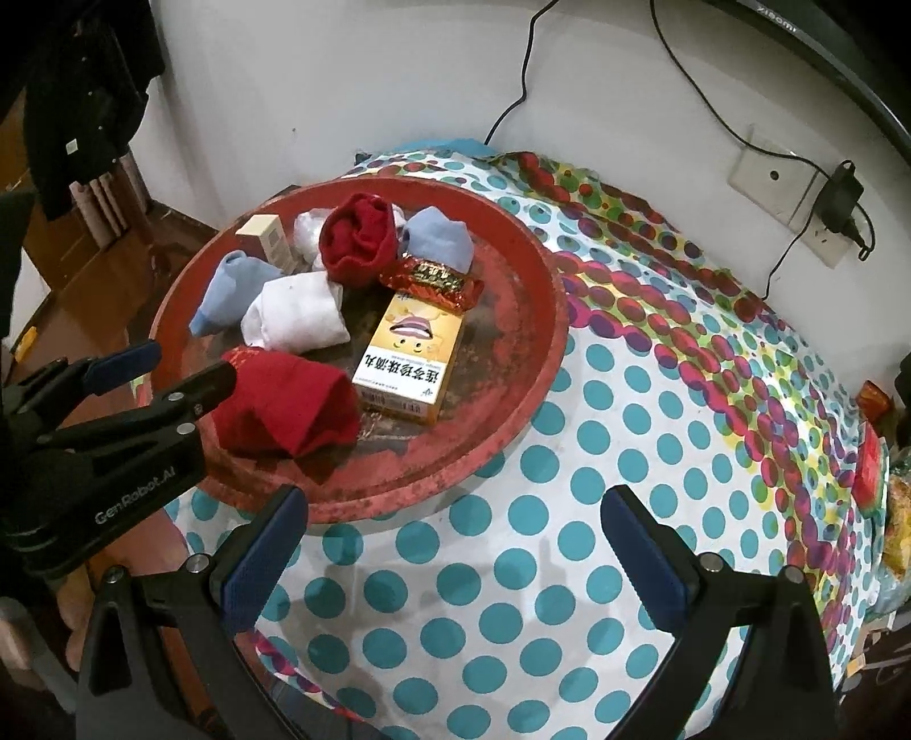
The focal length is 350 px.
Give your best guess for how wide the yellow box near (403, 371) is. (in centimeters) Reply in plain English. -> Width-wise, the yellow box near (403, 371) comes in at 5.2 cm.
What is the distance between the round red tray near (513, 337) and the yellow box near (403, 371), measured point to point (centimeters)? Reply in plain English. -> A straight line from the round red tray near (513, 337) to the yellow box near (403, 371) would be 9.5 cm long.
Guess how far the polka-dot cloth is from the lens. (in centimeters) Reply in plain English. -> The camera sees the polka-dot cloth at a depth of 16.3 cm.
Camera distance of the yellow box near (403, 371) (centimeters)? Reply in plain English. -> Measured from the camera, the yellow box near (403, 371) is 20.0 cm away.
